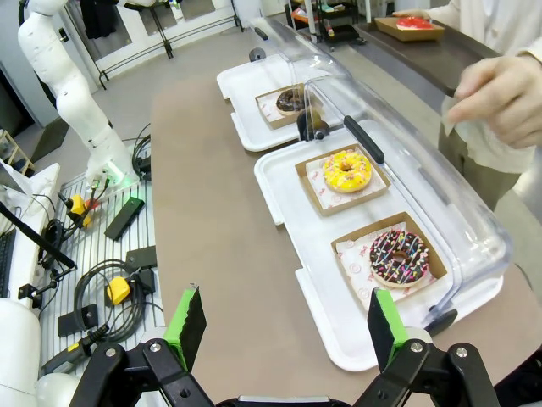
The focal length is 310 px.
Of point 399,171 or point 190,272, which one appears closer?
point 399,171

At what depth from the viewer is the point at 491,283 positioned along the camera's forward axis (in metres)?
0.391

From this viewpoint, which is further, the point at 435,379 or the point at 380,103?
the point at 380,103

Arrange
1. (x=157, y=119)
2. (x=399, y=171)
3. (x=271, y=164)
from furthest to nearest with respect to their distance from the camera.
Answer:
(x=157, y=119), (x=271, y=164), (x=399, y=171)

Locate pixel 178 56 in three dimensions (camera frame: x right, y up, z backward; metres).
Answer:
(-1.280, 2.113, -3.722)

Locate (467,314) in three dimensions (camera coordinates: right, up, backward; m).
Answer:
(0.285, -0.151, -0.368)

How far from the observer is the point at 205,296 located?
50.8cm

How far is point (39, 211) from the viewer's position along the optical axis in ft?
2.941

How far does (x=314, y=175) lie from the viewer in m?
0.602

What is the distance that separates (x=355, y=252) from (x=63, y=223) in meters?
0.924

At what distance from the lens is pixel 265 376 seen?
0.408 meters

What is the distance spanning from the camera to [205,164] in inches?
28.12

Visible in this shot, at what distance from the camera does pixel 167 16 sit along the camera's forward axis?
3661 mm

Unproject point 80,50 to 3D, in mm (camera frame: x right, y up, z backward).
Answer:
(-2579, 2164, -3183)

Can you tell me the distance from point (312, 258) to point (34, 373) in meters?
0.464

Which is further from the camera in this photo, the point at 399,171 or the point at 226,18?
the point at 226,18

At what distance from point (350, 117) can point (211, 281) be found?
13.88 inches

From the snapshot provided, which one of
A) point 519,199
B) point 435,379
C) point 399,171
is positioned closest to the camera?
point 435,379

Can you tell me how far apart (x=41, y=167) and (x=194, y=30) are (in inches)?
113.66

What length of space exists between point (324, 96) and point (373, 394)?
0.476 metres

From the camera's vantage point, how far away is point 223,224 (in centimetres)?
59.4

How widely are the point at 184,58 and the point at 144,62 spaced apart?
2.716ft

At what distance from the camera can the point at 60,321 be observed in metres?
0.676
